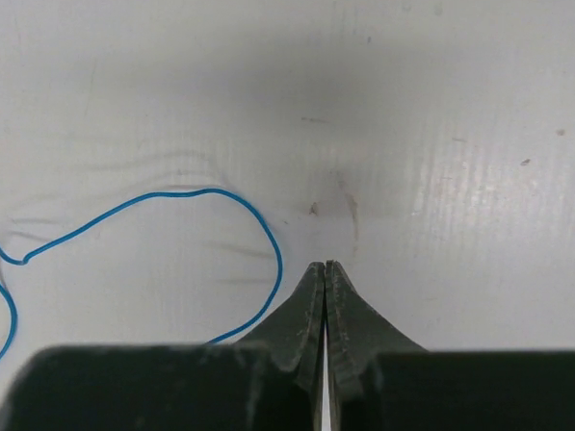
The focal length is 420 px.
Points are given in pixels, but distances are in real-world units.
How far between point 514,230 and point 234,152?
121 mm

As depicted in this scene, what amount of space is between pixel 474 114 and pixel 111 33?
15.2 cm

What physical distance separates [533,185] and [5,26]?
22.9 centimetres

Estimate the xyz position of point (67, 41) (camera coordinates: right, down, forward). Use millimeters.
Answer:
(-92, -73, 182)

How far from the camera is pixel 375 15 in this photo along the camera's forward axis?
0.159 meters

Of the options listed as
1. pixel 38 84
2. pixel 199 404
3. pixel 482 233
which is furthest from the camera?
pixel 38 84

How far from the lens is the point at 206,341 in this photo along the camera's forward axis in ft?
0.632

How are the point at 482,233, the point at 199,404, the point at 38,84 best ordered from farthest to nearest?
the point at 38,84, the point at 482,233, the point at 199,404

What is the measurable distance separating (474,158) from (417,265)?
4.9cm

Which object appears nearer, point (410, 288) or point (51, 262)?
point (410, 288)

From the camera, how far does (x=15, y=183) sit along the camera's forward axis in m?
0.196

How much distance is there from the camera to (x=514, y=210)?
0.527 ft

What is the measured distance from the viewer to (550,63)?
150 millimetres

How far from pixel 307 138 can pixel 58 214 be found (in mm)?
117

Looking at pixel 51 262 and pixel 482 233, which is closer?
pixel 482 233

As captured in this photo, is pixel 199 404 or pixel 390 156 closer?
pixel 199 404

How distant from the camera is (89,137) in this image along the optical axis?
0.187 m

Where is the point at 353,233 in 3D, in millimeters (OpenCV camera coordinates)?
(28, 7, 174)

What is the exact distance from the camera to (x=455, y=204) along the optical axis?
164 mm

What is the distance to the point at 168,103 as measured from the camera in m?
0.179

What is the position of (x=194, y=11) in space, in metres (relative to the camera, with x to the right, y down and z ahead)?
(-0.037, -0.083, 0.171)

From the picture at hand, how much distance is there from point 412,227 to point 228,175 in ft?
0.264

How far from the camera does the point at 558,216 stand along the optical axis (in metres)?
0.158
